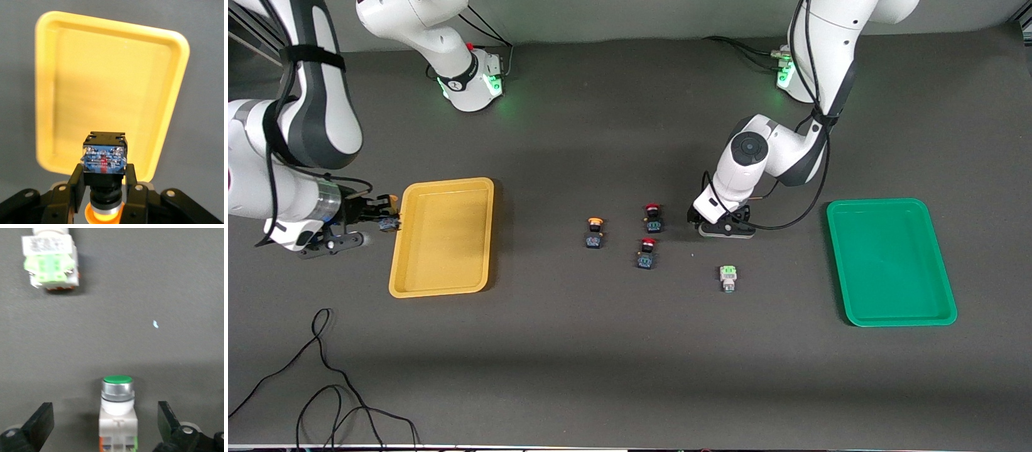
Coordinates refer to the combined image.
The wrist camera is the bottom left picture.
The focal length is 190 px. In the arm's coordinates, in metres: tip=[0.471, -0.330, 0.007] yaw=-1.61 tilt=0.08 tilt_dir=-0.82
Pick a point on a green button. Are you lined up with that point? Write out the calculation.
Green button: at (117, 417)
Going straight down, the gripper lands at: (106, 414)
Gap right in the image ≈ 0.009 m
Gap up in the image ≈ 0.003 m
Image right, in the arm's axes = (cos(yaw), sin(yaw)) = (cos(-1.61), sin(-1.61)) = (-0.039, -0.999)
Image up, in the arm's axes = (-sin(yaw), cos(yaw)) = (0.999, -0.039)
Move = gap right × image right + gap up × image up = 0.009 × (-0.039, -0.999) + 0.003 × (0.999, -0.039) = (0.003, -0.009) m
Target = tip + move = (0.471, -0.330) + (0.003, -0.009) = (0.474, -0.339) m
Length of the move = √(0.003² + (-0.009)²) = 0.009 m
Lined up (within 0.02 m)? 0.009 < 0.02, so yes
